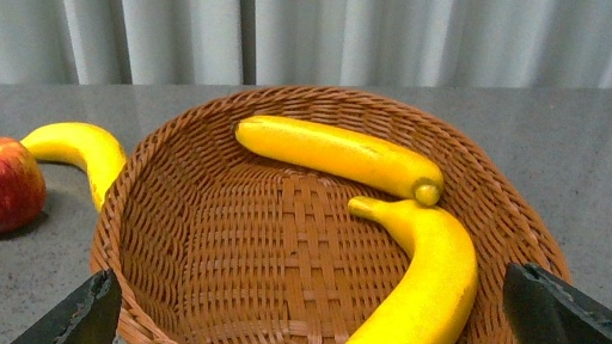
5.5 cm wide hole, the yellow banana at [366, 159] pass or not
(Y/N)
Y
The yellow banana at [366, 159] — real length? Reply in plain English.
Measured along its longest side, the yellow banana at [366, 159] is about 17.4 cm.
